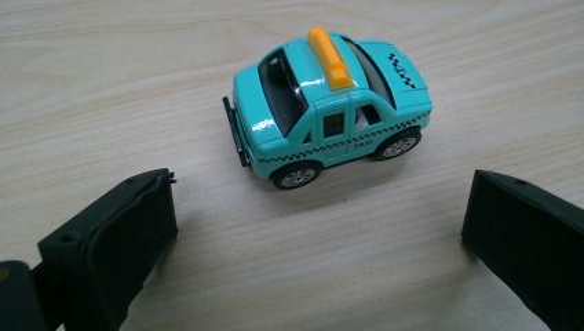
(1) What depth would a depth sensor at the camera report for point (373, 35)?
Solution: Its depth is about 14 cm.
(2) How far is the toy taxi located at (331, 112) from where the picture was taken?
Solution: About 8 cm from the camera.
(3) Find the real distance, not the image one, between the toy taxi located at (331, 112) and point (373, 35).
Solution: Looks like 8 cm.
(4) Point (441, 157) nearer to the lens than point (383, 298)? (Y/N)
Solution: N.
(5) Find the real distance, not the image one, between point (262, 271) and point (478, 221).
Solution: Roughly 6 cm in a straight line.
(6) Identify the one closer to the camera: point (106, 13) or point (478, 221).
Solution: Going with point (478, 221).
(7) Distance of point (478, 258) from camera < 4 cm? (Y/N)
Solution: N.
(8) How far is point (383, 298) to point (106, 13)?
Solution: Roughly 17 cm in a straight line.
